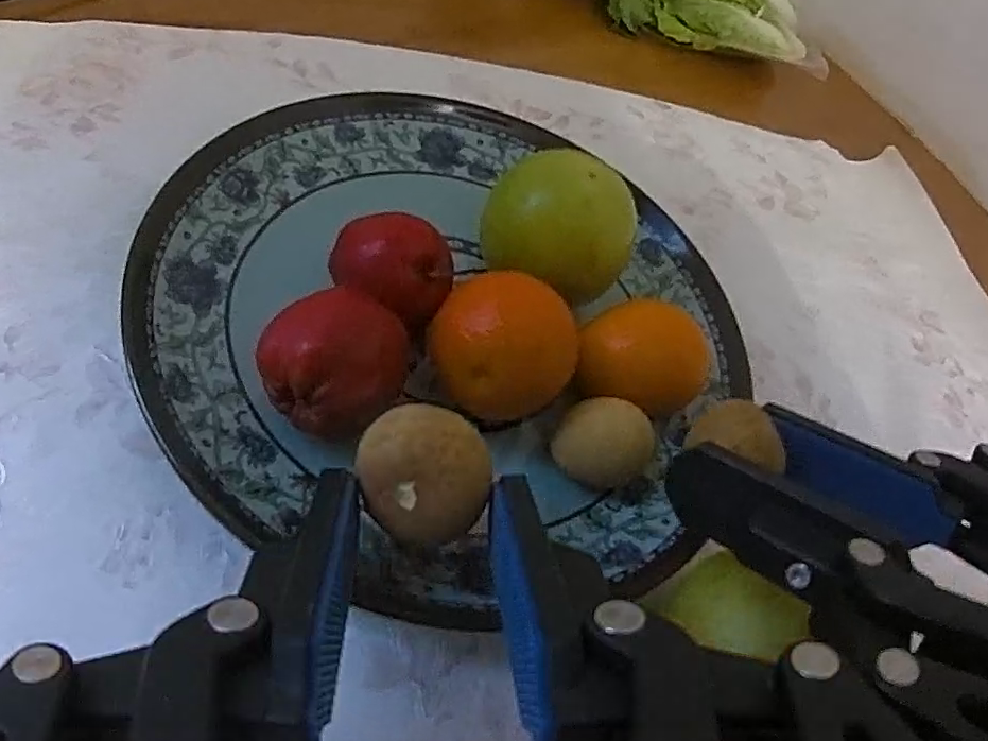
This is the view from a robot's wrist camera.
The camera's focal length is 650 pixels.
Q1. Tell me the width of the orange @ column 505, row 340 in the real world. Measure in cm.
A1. 3.5 centimeters

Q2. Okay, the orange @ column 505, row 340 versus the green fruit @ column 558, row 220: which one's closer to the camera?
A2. the orange

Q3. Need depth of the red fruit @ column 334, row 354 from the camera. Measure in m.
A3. 0.132 meters

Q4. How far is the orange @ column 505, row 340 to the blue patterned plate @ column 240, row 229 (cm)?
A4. 8.5 centimeters

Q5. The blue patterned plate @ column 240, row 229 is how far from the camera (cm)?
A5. 18.0 centimeters

